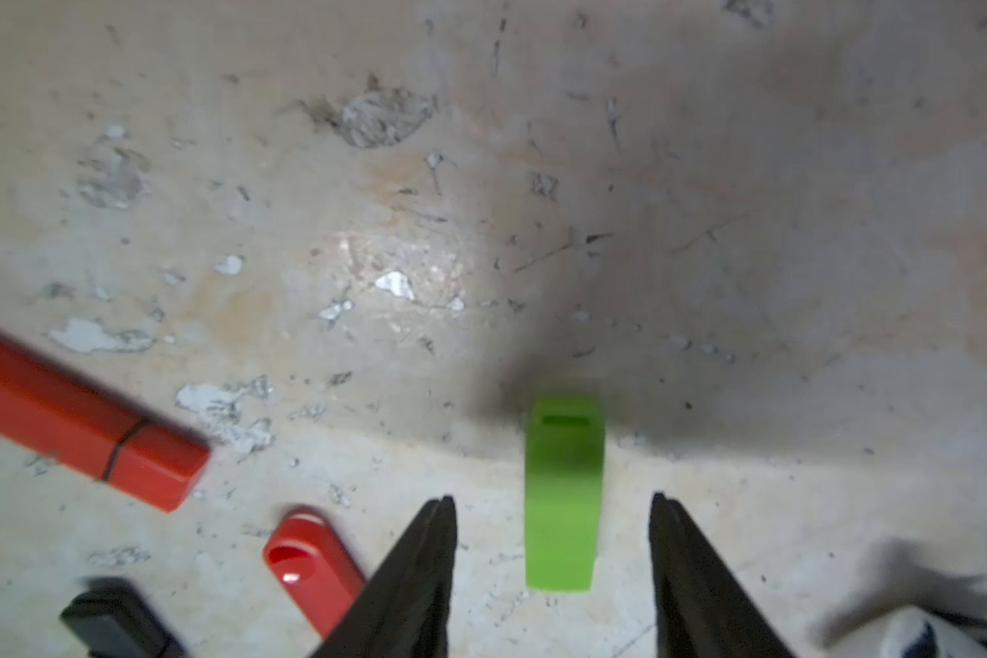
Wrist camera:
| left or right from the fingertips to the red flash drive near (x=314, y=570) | left |
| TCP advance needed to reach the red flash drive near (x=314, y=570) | 1.2 centimetres |
